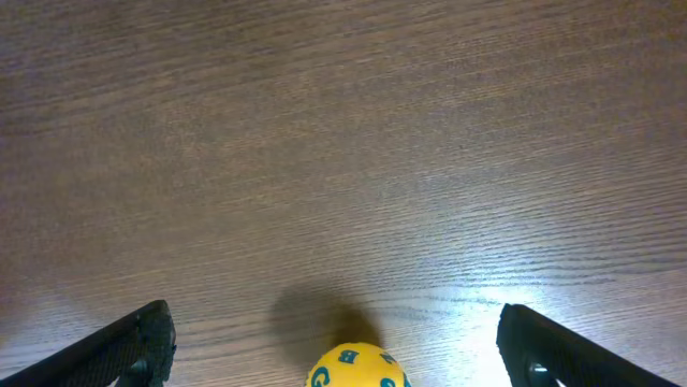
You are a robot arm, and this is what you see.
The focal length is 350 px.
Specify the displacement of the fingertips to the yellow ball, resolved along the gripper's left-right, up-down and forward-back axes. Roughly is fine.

About 1 cm to the right, 10 cm down and 6 cm forward.

